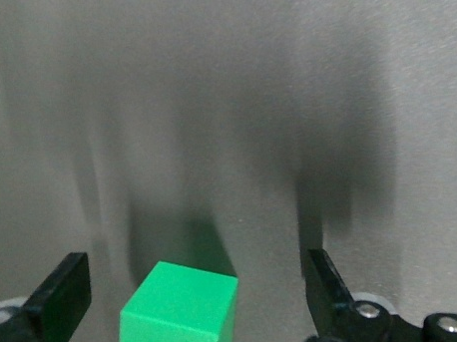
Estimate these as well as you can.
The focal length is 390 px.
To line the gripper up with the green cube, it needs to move 0.4 cm to the left.
